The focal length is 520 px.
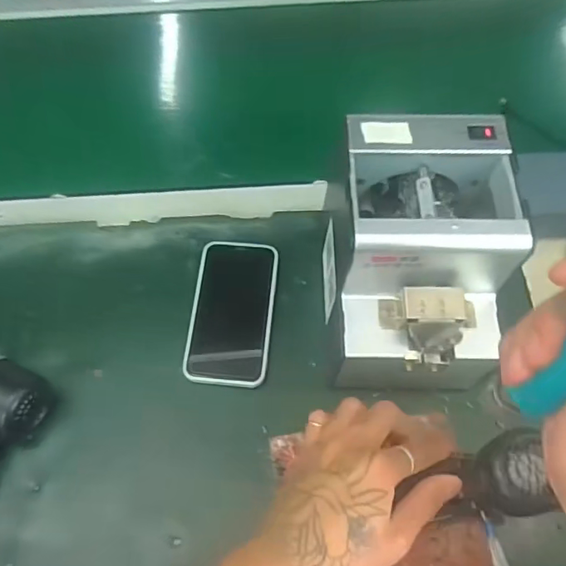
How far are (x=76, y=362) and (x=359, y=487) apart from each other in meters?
0.28

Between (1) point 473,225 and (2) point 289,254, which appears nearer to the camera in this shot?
(1) point 473,225

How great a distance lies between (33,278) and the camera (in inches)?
19.06

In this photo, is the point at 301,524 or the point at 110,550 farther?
the point at 110,550

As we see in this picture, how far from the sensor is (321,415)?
1.261 feet

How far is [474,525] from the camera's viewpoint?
1.230ft

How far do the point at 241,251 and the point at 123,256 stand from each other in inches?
4.53

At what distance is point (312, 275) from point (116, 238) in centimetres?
19.7

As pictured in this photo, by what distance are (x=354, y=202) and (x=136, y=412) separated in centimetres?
25.8

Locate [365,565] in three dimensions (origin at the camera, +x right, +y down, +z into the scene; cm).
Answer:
(5.0, 17.2, 30.4)

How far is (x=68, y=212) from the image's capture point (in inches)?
21.47

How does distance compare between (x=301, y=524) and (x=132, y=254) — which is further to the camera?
(x=132, y=254)

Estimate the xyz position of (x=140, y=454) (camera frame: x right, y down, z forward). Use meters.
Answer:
(-0.126, 0.151, 0.439)

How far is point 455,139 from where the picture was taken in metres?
0.42

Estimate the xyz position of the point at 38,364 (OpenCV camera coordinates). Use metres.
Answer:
(-0.216, 0.072, 0.443)

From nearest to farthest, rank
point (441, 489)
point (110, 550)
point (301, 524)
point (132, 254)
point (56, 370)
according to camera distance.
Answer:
1. point (301, 524)
2. point (441, 489)
3. point (110, 550)
4. point (56, 370)
5. point (132, 254)

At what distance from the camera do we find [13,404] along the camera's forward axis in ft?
1.26

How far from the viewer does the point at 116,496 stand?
0.42 meters

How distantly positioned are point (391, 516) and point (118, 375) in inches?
10.43

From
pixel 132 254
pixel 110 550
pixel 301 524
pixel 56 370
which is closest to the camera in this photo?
pixel 301 524

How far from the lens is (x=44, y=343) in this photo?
17.95 inches

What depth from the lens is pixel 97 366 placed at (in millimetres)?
458

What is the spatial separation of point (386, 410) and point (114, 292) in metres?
0.27
